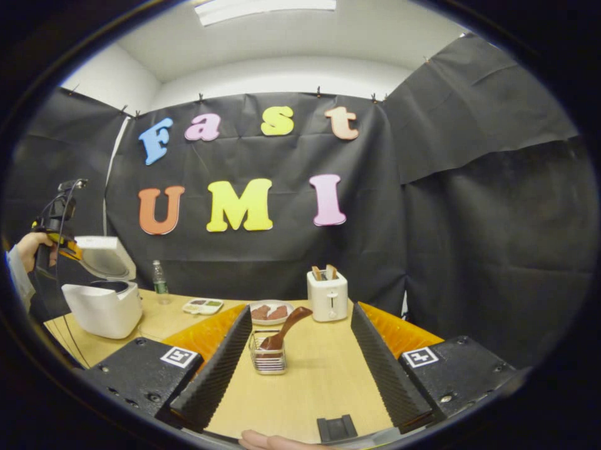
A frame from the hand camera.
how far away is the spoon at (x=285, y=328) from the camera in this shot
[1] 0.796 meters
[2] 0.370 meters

[2] 0.370 meters

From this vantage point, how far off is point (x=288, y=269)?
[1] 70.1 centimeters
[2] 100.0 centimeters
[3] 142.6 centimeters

[2] 100.0 centimeters

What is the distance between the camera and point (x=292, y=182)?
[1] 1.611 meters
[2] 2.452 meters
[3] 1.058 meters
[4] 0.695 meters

[3] 1.058 meters

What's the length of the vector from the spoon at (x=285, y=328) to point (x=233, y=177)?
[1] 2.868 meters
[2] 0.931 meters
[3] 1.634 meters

[2] 0.931 meters

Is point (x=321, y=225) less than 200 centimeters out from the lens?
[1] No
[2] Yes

[2] Yes

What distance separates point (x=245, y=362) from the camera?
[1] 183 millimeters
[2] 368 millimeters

[2] 368 millimeters

